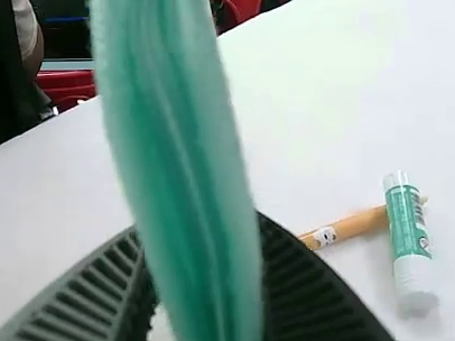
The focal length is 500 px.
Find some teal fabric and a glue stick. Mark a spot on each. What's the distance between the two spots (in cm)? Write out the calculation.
Teal fabric: at (172, 132), depth ≈ 10.2 cm
Glue stick: at (411, 252), depth ≈ 27.3 cm
Difference in the image plane ≈ 13.7 cm
Depth difference = 27.3 - 10.2 = 17.1 cm
Straight-line distance = √(difference in the image plane² + depth difference²) = √(13.7² + 17.1²) = 21.9 cm
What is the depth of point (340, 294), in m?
0.10
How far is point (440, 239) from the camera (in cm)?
30.4
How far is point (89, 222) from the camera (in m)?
0.38
